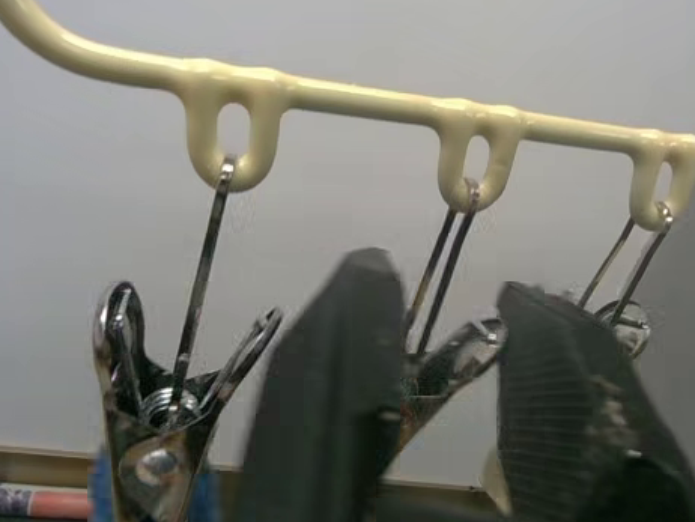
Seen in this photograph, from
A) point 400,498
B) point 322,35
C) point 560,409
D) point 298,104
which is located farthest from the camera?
point 322,35

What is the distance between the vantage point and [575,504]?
6.9 cm

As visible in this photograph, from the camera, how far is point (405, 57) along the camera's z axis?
2.199 feet

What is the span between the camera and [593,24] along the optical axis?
2.218ft

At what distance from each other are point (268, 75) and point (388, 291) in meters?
0.060

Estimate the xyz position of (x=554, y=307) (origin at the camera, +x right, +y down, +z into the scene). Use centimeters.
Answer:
(3.3, 0.8, 9.2)

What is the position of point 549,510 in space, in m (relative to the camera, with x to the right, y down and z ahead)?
(0.026, 0.032, 0.073)

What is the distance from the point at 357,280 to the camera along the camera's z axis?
0.300 feet

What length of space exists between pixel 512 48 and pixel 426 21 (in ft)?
0.360

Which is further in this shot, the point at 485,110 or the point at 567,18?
the point at 567,18

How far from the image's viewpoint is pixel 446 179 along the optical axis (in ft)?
0.492

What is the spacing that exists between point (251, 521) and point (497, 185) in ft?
0.374

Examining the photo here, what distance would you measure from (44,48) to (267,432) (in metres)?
0.084

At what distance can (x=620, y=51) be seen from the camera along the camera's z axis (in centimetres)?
69.4

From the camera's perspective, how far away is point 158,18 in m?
0.623

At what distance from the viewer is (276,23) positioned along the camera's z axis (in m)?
0.638

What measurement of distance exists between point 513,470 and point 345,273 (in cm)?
3.9

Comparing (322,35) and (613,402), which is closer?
(613,402)

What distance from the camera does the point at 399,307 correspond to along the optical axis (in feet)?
0.284

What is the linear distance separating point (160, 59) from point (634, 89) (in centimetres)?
74.1

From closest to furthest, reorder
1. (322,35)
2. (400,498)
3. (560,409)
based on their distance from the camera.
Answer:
1. (400,498)
2. (560,409)
3. (322,35)

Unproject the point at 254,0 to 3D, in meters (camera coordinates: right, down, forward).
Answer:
(-0.097, -0.273, 0.626)
